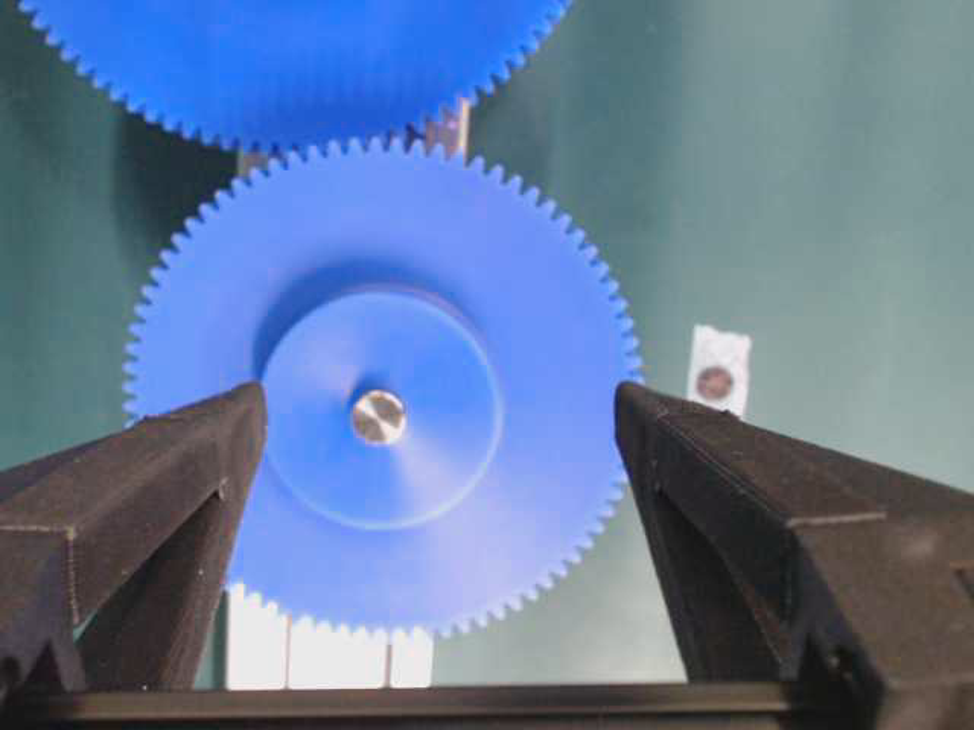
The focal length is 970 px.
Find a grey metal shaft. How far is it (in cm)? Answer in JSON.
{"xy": [379, 415], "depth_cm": 19.0}
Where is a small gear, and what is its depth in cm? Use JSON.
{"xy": [382, 382], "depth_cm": 19.1}
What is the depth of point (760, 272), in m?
0.29
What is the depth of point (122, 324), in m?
0.29
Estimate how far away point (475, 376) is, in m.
0.19
